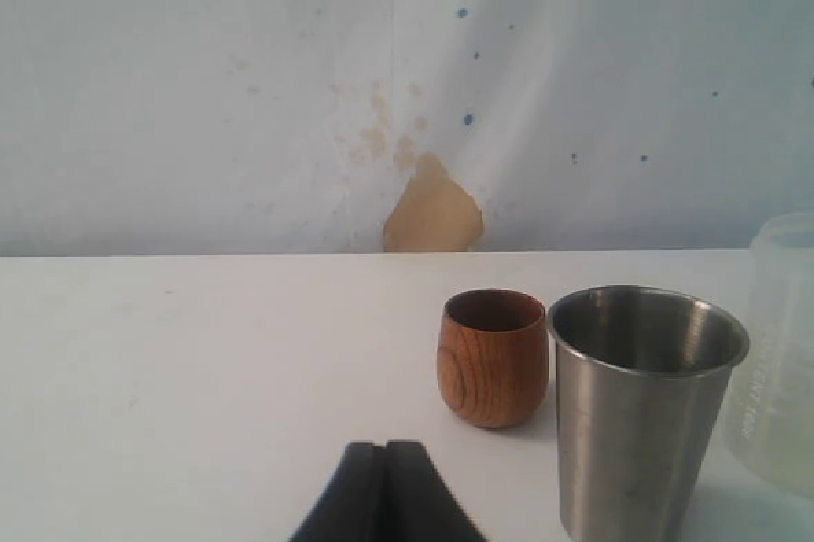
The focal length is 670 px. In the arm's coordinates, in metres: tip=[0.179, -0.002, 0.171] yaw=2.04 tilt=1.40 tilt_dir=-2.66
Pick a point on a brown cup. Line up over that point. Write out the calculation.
Brown cup: pixel (492, 358)
Spot straight below the gripper: below the picture
Error right in the picture ≈ 0.067 m
Error up in the picture ≈ 0.246 m
Picture right, in the arm's axes = (cos(yaw), sin(yaw)) = (cos(2.04), sin(2.04)) = (-0.452, 0.892)
Picture up, in the arm's axes = (-sin(yaw), cos(yaw)) = (-0.892, -0.452)
Move = error right × picture right + error up × picture up = 0.067 × (-0.452, 0.892) + 0.246 × (-0.892, -0.452) = (-0.250, -0.051) m
Goal = tip + move = (0.179, -0.002) + (-0.250, -0.051) = (-0.071, -0.053) m
Distance to move = √((-0.250)² + (-0.051)²) = 0.255 m
Lined up already (within 0.02 m)? 0.255 ≥ 0.02, so no
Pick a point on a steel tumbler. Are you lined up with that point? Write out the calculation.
Steel tumbler: pixel (644, 419)
Spot straight below the gripper: below the picture
Error right in the picture ≈ 0.114 m
Error up in the picture ≈ 0.143 m
Picture right, in the arm's axes = (cos(yaw), sin(yaw)) = (cos(2.04), sin(2.04)) = (-0.452, 0.892)
Picture up, in the arm's axes = (-sin(yaw), cos(yaw)) = (-0.892, -0.452)
Move = error right × picture right + error up × picture up = 0.114 × (-0.452, 0.892) + 0.143 × (-0.892, -0.452) = (-0.179, 0.037) m
Goal = tip + move = (0.179, -0.002) + (-0.179, 0.037) = (0.000, 0.035) m
Distance to move = √((-0.179)² + 0.037²) = 0.183 m
Lined up (within 0.02 m)? 0.183 ≥ 0.02, so no
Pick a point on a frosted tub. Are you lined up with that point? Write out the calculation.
Frosted tub: pixel (787, 358)
Spot straight below the gripper: below the picture
Error right in the picture ≈ 0.216 m
Error up in the picture ≈ 0.211 m
Picture right, in the arm's axes = (cos(yaw), sin(yaw)) = (cos(2.04), sin(2.04)) = (-0.452, 0.892)
Picture up, in the arm's axes = (-sin(yaw), cos(yaw)) = (-0.892, -0.452)
Move = error right × picture right + error up × picture up = 0.216 × (-0.452, 0.892) + 0.211 × (-0.892, -0.452) = (-0.286, 0.097) m
Goal = tip + move = (0.179, -0.002) + (-0.286, 0.097) = (-0.107, 0.095) m
Distance to move = √((-0.286)² + 0.097²) = 0.302 m
Lined up (within 0.02 m)? 0.302 ≥ 0.02, so no
